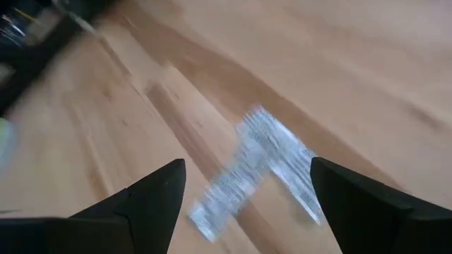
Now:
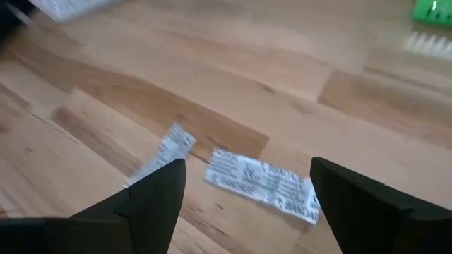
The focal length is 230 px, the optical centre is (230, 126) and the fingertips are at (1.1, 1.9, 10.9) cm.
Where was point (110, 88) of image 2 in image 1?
[204, 68]
